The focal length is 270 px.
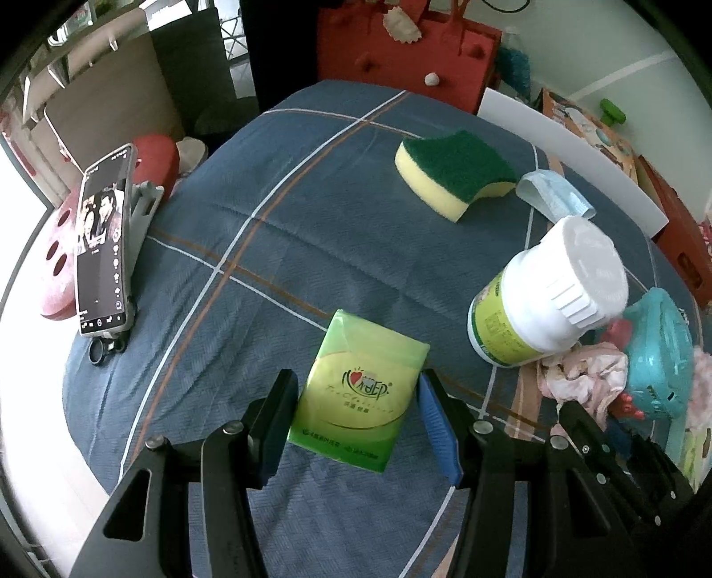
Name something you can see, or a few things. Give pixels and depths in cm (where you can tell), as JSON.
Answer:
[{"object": "propped phone", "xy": [105, 239]}, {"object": "green tissue pack", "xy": [361, 392], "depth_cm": 10.9}, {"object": "green-and-yellow sponge", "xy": [453, 173], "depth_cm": 17.7}, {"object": "blue plaid bedspread", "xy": [310, 221], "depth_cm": 18.9}]

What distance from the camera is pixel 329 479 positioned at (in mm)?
133

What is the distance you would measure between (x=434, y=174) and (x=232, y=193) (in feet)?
0.530

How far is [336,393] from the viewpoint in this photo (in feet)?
0.357

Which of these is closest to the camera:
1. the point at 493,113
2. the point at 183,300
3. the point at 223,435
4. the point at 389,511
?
the point at 223,435

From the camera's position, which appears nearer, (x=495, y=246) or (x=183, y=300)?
(x=183, y=300)

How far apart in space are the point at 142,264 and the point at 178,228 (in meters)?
0.044

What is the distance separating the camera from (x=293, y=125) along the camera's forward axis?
243mm

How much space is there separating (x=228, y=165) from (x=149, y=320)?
15.9cm

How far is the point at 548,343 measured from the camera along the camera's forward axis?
0.349 ft

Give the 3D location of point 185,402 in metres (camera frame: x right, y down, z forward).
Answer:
(-0.106, 0.060, 0.141)

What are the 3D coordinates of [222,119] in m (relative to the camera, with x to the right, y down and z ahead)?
(-0.335, -0.473, 0.513)

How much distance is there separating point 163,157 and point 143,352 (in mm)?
248

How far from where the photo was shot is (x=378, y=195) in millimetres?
201

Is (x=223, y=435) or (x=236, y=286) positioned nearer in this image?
(x=223, y=435)

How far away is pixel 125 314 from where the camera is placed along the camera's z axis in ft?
0.492

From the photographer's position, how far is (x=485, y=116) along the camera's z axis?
1.018ft

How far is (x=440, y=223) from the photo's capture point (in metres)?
0.195
